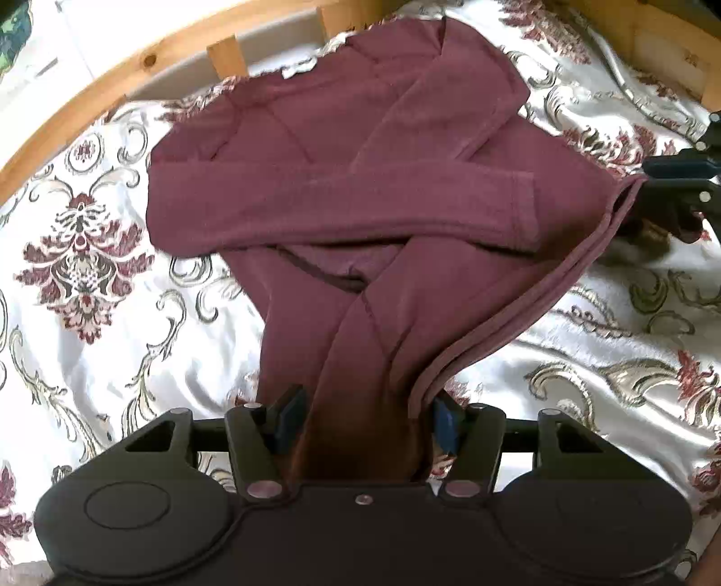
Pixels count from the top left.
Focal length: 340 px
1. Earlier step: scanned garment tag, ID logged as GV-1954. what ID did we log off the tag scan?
GV-1954
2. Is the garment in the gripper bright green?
No, it's maroon.
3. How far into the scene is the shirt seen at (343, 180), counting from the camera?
26.0 centimeters
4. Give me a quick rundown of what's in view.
A partly folded maroon long-sleeved top lies on a shiny white cover with red and gold ornate patterns. Black gripper fingers at the bottom hold one end of it, and another black gripper reaches in from the right. A curved wooden frame runs along the top.
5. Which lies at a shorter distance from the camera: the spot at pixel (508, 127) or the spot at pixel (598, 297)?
The spot at pixel (598, 297)
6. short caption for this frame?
Gripper folding a garment on a bed
